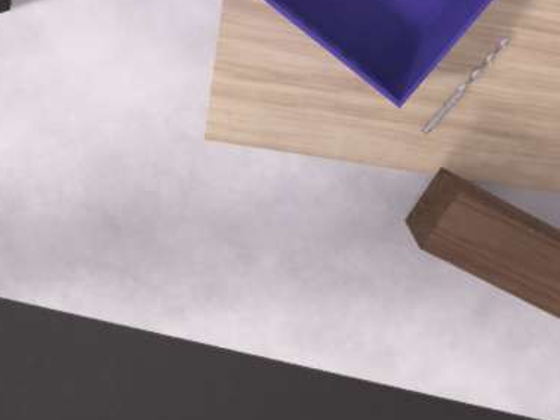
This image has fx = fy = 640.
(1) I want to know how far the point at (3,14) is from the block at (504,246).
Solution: Roughly 27.7 centimeters in a straight line.
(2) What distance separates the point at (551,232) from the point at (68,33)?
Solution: About 27.1 centimeters, straight-line.
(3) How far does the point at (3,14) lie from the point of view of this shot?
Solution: 31.4 centimeters or so.
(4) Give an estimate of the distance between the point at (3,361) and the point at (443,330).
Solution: Looks like 95.3 centimeters.
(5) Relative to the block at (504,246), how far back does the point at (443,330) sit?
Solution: by 6.4 centimeters
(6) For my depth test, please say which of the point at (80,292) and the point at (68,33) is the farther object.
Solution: That's the point at (80,292).
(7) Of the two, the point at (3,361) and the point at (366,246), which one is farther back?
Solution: It's the point at (3,361).
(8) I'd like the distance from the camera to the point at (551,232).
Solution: Close to 34.9 centimeters.
